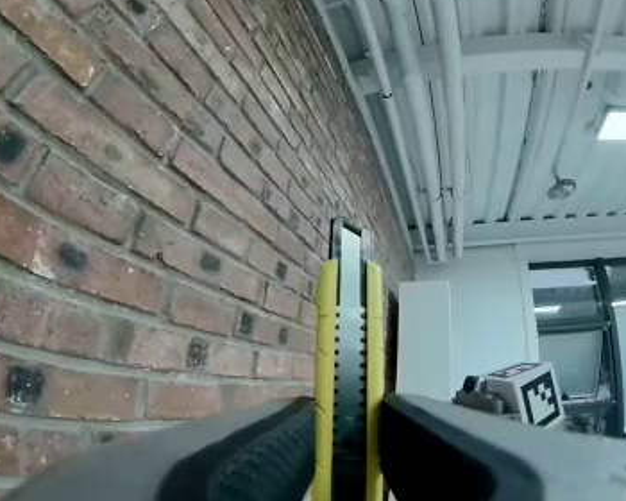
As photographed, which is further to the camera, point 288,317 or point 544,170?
point 544,170

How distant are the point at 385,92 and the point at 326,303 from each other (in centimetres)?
116.5

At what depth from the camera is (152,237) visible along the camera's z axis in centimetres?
29.6

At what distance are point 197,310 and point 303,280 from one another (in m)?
0.286

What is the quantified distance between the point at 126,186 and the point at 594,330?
347.1cm

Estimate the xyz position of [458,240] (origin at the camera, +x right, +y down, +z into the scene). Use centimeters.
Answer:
(120.1, -9.6, 204.0)

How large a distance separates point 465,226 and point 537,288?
3.303ft

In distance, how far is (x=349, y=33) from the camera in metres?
1.131

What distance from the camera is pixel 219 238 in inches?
15.32

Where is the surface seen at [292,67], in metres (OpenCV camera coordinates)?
(-0.060, -0.453, 0.610)

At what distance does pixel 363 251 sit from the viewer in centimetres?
11.8

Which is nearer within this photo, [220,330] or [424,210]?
[220,330]

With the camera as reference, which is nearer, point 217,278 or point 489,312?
point 217,278

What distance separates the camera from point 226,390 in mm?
363

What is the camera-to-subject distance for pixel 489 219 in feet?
7.784

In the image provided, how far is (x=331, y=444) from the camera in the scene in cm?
9.0

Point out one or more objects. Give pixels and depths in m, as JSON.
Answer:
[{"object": "knife", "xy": [344, 389], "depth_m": 0.099}]

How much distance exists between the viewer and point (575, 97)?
1045mm
